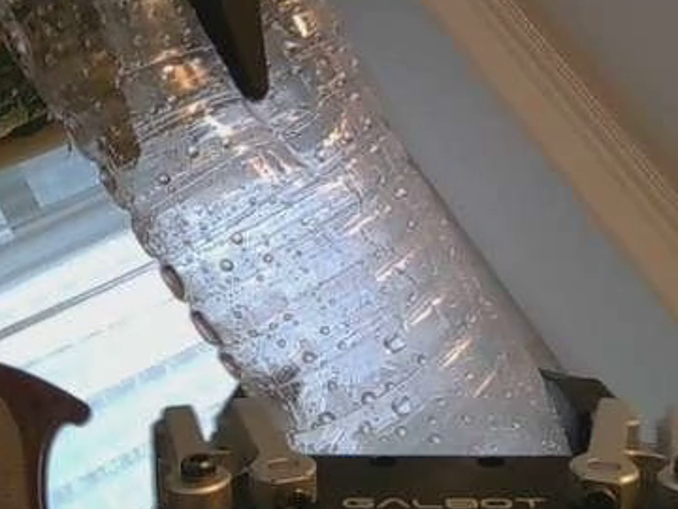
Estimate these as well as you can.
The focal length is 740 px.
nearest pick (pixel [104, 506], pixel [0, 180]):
pixel [104, 506]
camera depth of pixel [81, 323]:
2.58 m
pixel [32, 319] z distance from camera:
2.57 m
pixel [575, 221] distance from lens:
2.06 m
